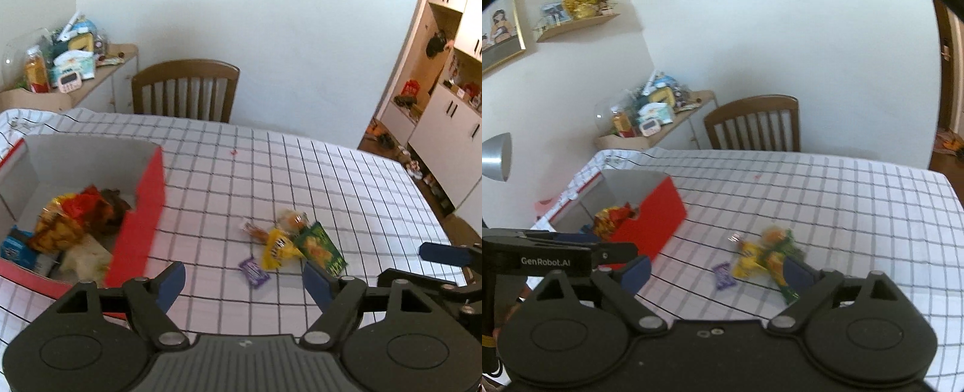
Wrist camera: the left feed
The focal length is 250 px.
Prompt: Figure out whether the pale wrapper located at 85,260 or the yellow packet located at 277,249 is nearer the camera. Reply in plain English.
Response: The pale wrapper, it seems.

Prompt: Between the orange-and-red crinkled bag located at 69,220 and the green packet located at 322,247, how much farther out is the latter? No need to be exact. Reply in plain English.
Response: 96 mm, approximately.

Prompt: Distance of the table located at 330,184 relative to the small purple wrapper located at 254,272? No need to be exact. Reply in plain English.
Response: Close to 274 mm.

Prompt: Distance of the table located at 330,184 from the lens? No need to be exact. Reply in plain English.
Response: Depth: 494 mm.

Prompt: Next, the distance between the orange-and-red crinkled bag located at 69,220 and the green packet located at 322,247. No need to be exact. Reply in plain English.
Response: That's roughly 329 mm.

